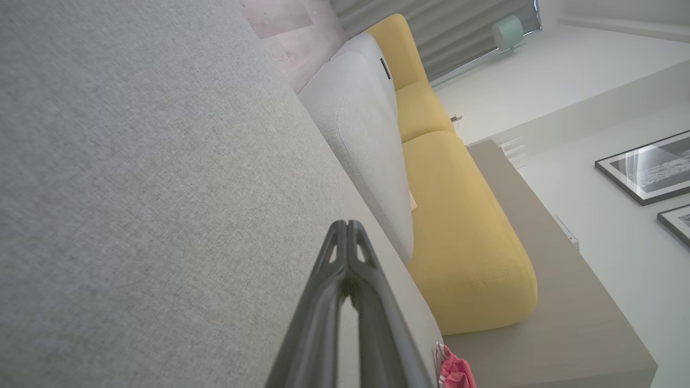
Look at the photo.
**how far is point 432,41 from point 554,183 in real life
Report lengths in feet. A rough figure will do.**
8 feet

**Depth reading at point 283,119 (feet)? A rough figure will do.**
1 foot

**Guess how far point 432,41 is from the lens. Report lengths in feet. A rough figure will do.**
10 feet

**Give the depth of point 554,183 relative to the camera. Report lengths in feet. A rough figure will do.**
5 feet

